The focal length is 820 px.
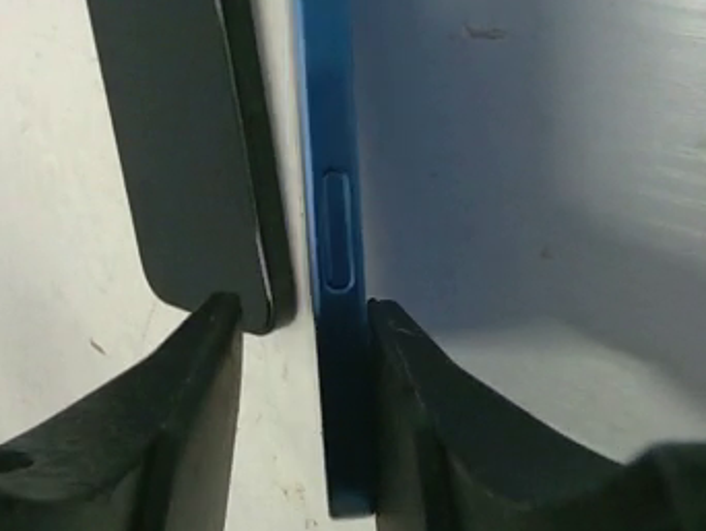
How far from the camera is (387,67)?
0.160m

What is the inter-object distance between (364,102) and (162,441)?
0.339ft

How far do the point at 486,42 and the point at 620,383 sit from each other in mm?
64

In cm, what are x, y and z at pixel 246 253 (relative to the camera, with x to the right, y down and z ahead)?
(-2.8, -0.3, 20.9)

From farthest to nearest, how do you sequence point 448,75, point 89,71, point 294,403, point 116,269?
point 116,269 > point 89,71 > point 294,403 > point 448,75

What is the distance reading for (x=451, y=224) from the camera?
16.1 centimetres

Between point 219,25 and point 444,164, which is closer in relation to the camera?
point 444,164

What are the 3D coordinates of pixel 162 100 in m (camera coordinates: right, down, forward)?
(-0.052, -0.045, 0.218)

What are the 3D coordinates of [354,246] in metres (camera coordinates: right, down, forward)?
(0.000, -0.003, 0.131)

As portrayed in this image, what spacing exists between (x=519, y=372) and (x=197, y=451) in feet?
0.282

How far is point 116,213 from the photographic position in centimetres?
27.6

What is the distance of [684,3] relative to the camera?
4.60 inches

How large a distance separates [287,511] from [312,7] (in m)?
0.169

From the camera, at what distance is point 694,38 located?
0.386 feet

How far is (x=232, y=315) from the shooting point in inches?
5.17

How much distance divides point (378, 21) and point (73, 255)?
0.199 m

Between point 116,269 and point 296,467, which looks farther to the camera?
point 116,269

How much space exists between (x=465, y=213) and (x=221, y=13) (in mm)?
77

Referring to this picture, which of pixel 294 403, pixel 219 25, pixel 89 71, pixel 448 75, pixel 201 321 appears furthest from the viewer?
pixel 89 71

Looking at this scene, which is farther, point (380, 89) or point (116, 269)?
point (116, 269)

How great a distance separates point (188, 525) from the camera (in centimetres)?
8.7

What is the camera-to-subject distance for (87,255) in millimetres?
304

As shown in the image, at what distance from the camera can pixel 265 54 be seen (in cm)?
18.8
